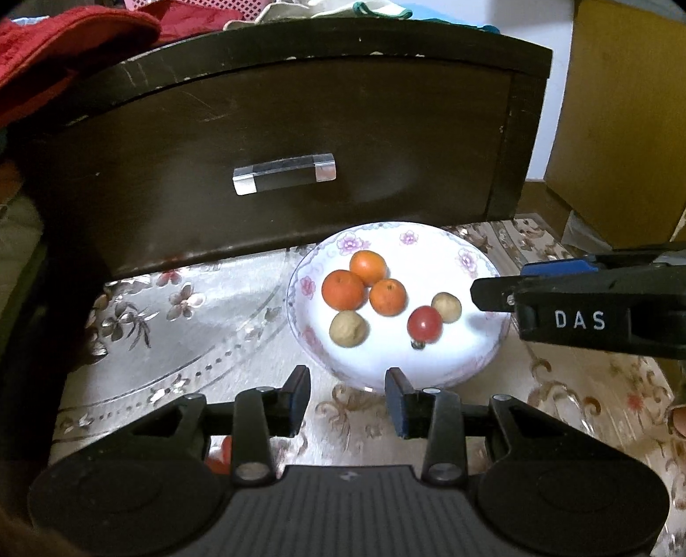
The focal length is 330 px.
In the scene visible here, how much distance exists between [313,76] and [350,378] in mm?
231

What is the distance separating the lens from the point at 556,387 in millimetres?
211

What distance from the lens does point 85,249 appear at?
27.9cm

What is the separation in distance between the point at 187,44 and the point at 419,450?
0.341m

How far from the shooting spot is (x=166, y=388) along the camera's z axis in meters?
0.229

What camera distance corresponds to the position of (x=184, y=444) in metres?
0.063

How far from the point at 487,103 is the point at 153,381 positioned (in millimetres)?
395

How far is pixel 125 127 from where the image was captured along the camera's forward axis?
0.213 meters

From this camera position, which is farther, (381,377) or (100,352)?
(100,352)

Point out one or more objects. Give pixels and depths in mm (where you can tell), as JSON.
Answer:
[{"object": "floral cloth", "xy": [169, 327], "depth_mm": 274}, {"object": "clear handle", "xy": [284, 173]}, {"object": "white plate", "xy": [477, 367], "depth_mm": 200}, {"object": "red tomato", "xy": [425, 324], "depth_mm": 234}]

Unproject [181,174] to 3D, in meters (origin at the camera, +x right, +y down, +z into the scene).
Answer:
(-0.146, -0.095, 0.260)

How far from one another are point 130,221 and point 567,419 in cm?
42.8

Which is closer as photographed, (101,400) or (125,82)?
(125,82)

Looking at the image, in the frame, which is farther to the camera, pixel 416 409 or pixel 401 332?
pixel 401 332

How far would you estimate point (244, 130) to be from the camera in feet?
0.811

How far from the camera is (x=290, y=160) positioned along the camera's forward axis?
271 mm

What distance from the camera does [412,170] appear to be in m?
0.305

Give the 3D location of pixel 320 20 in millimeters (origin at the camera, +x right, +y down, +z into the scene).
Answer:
(-18, -198, 191)
